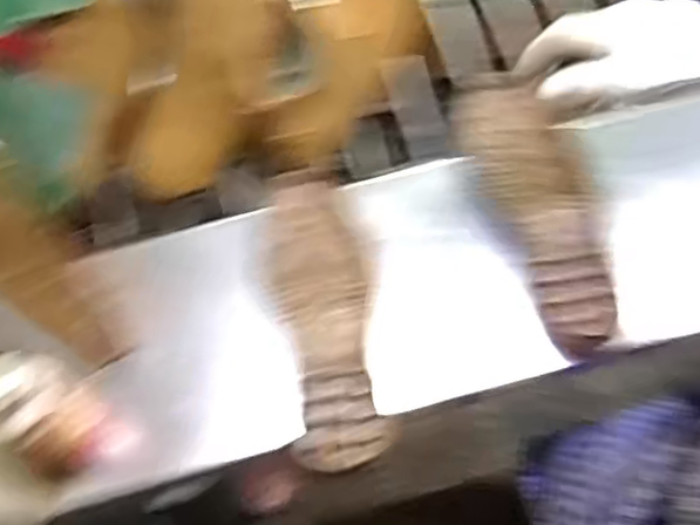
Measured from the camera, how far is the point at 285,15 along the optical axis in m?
0.746

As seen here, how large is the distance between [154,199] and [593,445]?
0.498 meters

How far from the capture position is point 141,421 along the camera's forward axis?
0.725 m

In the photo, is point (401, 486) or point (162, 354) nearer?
point (162, 354)

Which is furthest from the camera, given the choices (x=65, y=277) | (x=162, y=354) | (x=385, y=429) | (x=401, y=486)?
(x=401, y=486)

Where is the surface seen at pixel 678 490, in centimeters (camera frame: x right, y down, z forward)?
(19.9, 13.9, 49.7)

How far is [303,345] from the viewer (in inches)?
29.44

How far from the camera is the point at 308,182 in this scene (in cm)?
81.6

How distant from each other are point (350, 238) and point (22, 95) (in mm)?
350

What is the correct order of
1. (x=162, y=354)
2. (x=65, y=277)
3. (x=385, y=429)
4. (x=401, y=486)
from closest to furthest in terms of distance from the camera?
(x=65, y=277), (x=385, y=429), (x=162, y=354), (x=401, y=486)

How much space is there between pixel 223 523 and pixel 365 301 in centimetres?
82.0

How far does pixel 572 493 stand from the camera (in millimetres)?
716

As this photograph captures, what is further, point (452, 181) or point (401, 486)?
point (401, 486)

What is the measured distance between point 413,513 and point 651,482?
0.810 m

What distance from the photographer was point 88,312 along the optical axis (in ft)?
2.105

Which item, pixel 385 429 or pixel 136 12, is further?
pixel 136 12

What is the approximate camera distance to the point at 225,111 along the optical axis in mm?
837

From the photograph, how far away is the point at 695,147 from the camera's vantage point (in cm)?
84.0

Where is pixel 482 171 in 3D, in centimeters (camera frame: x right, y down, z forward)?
(13.4, -9.2, 82.1)

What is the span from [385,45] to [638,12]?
0.315 metres

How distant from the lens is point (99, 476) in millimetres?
710

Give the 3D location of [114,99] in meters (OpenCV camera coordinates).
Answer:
(-0.252, -0.175, 0.846)

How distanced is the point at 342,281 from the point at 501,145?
220 mm
